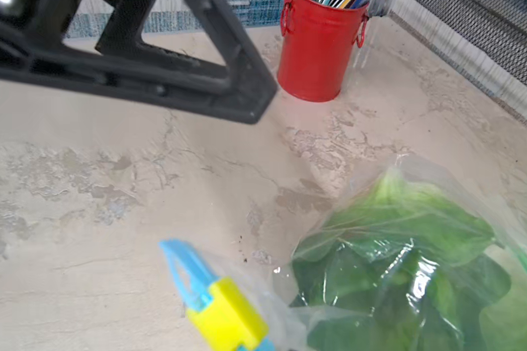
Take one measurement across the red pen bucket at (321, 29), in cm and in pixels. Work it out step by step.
Actual span ~ 11.0 cm
Edge pixels: (306, 100), (327, 6)
Apparent span = sqrt((327 - 306)**2 + (100 - 6)**2) = 96 px
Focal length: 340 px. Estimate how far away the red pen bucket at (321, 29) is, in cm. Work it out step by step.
Depth = focal length * actual span / apparent span = 340 * 11.0 / 96 = 39.0 cm
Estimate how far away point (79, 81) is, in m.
0.098
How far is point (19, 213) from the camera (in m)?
0.282
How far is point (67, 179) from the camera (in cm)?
31.0
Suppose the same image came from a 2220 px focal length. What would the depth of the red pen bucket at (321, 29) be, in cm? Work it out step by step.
Depth = focal length * actual span / apparent span = 2220 * 11.0 / 96 = 254.4 cm
